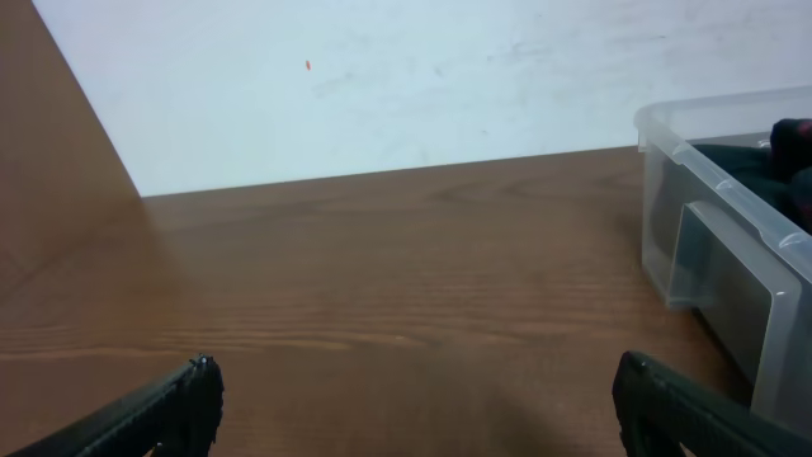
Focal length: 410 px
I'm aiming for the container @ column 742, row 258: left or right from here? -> Right.
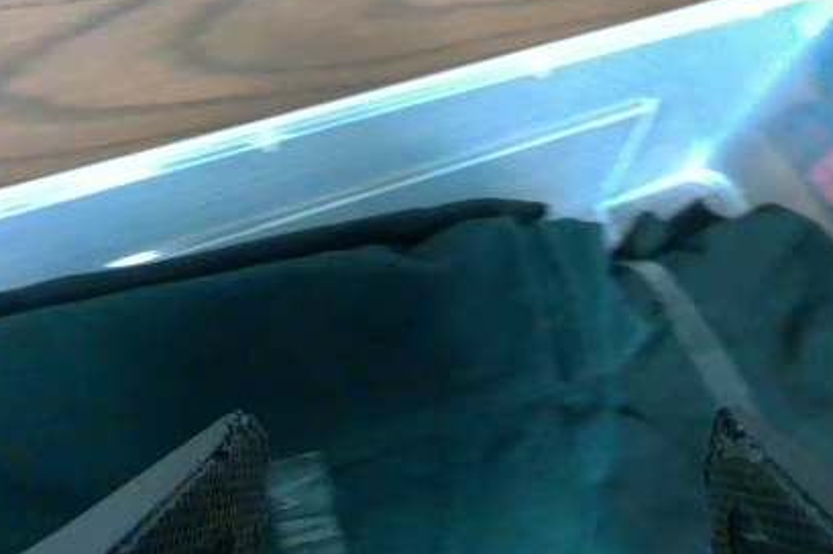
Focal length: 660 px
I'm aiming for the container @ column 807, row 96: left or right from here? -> Right.
